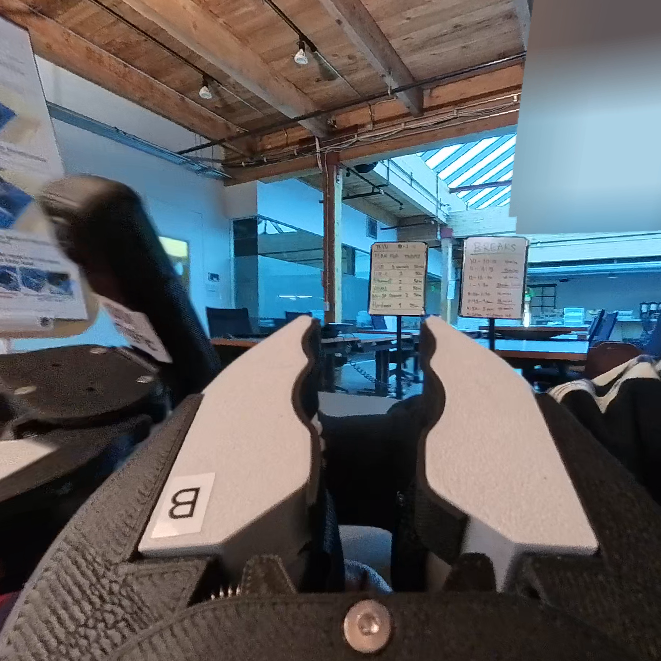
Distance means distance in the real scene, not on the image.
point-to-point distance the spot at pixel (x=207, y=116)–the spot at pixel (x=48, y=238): 5445 mm.
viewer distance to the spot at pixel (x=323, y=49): 4002 mm.
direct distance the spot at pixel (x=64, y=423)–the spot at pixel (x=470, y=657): 165 mm.
